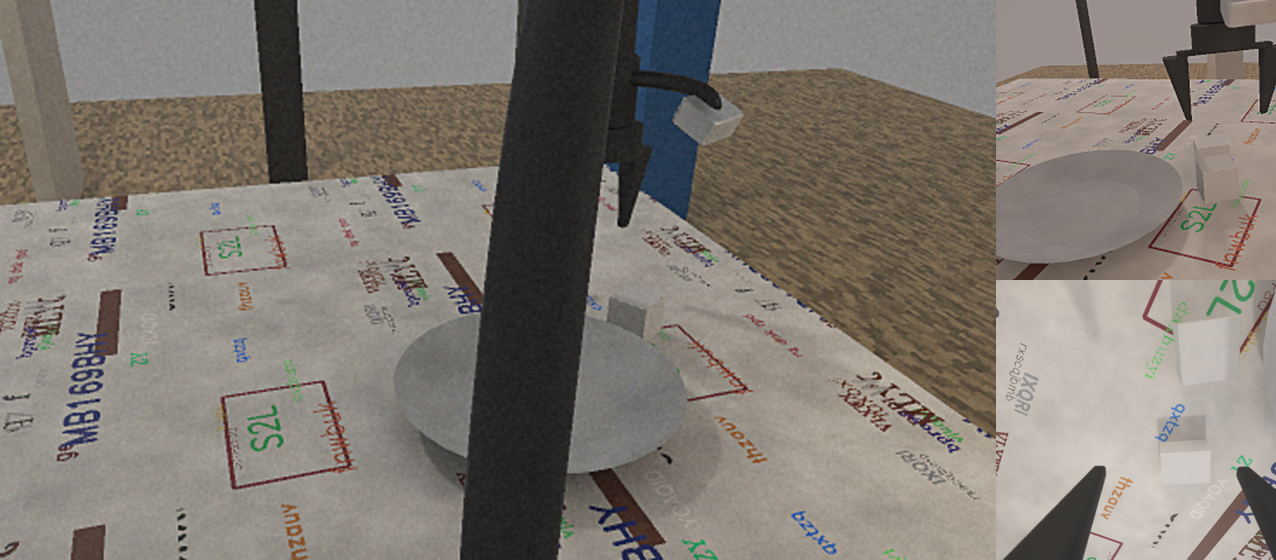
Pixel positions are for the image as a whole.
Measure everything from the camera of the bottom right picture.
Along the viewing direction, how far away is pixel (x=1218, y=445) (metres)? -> 0.206
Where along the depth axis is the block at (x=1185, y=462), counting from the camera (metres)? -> 0.192
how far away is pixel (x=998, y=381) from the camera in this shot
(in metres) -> 0.197
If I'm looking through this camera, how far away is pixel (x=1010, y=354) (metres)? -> 0.188
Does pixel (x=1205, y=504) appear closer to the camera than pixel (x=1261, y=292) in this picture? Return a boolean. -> false
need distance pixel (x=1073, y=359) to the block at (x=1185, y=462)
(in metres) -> 0.124
